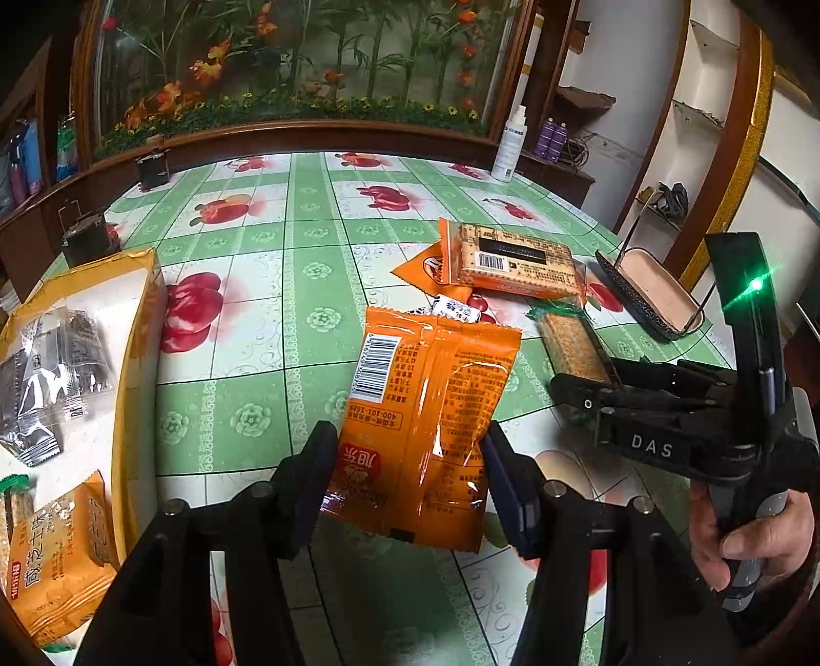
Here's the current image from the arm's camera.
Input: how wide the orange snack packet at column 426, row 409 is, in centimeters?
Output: 5.2
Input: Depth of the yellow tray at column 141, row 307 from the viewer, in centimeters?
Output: 12.8
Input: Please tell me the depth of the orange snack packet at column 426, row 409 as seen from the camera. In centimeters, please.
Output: 11.2
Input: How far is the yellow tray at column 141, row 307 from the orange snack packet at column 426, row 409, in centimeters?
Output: 16.1
